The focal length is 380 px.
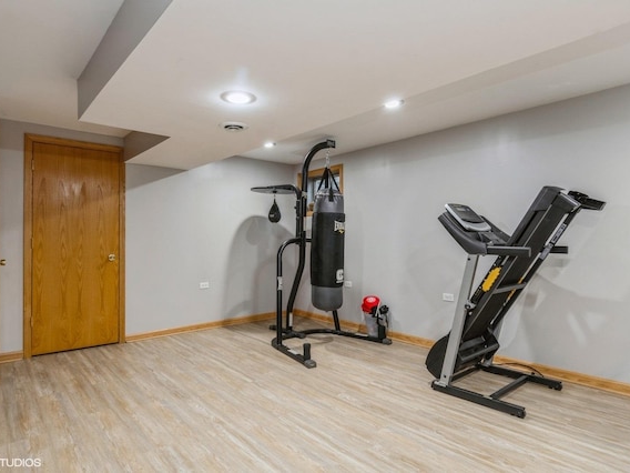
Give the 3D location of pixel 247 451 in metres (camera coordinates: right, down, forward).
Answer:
(-0.41, 1.30, 2.26)

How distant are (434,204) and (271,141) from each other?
6.90ft

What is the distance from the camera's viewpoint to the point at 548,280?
356 centimetres

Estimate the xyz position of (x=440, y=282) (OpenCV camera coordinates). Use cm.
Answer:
(144, 53, 437)

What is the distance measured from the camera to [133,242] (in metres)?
4.58

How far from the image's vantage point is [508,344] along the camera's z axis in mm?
3815

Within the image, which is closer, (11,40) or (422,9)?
(422,9)

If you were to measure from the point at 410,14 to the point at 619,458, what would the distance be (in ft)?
8.84

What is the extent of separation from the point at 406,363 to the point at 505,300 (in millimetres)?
1174

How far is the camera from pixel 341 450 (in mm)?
2293

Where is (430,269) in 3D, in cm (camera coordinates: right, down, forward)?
(136, 39, 446)

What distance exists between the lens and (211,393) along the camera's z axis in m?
3.07

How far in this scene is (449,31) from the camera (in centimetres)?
166

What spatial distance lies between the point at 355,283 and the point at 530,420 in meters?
2.88

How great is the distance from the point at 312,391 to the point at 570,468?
5.79 feet

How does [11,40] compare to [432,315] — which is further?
[432,315]

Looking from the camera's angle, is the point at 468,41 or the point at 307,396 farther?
the point at 307,396

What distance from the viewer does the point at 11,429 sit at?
244 cm

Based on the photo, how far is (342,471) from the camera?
2087mm

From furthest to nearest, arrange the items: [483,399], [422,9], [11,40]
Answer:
[483,399] > [11,40] > [422,9]

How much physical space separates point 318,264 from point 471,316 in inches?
76.6

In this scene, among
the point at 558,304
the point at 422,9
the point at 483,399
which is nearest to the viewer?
the point at 422,9

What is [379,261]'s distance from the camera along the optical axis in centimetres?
502
